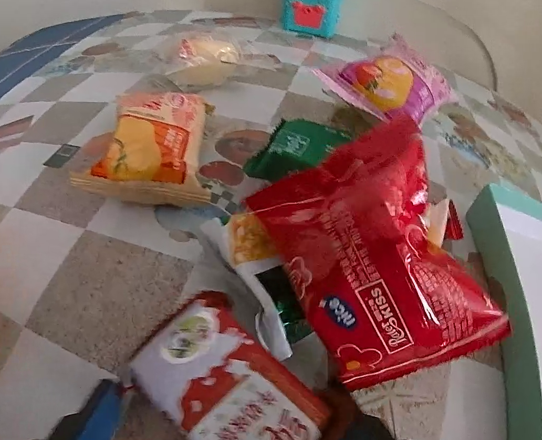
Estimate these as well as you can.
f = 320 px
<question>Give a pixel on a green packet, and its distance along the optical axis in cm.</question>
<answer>(295, 141), 17.2 cm</answer>
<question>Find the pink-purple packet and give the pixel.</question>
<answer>(391, 83)</answer>
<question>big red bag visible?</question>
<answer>Yes.</answer>
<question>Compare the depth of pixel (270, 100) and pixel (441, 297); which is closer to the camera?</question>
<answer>Pixel (441, 297).</answer>
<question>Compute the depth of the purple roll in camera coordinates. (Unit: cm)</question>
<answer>I can't spot any purple roll.</answer>
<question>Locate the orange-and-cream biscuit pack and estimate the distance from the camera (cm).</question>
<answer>(149, 154), 14.3 cm</answer>
